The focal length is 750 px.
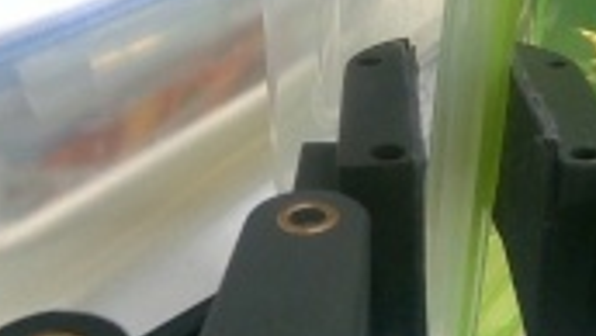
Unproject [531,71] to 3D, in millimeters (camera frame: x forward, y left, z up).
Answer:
(98, -32, 13)

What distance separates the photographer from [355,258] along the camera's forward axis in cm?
7.0

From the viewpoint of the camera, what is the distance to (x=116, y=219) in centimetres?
20.7

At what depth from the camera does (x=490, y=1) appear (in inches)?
3.65

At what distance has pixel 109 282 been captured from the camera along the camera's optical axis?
0.195 metres

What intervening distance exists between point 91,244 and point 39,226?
0.51 inches

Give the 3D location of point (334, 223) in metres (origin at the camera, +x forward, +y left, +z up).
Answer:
(0.075, -0.004, -0.005)

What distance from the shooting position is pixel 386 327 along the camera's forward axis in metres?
0.085

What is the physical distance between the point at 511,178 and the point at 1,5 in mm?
105

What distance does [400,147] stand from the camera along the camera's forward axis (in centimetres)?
8.5

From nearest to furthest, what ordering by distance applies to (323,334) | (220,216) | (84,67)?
(323,334)
(84,67)
(220,216)

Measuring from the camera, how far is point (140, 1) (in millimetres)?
162

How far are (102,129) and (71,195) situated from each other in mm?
25

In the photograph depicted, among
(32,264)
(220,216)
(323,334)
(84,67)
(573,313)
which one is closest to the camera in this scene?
(323,334)

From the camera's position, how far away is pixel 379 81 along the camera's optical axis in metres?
0.102

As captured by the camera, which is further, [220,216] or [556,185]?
[220,216]

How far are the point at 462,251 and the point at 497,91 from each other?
0.023m

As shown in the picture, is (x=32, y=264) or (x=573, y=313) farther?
(x=32, y=264)

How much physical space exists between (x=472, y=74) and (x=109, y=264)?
12.8 centimetres

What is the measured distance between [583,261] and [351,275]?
0.031 meters

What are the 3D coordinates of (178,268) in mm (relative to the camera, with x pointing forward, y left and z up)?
(205, 30, -26)

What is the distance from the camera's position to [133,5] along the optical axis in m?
0.161

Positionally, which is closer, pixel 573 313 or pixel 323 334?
pixel 323 334
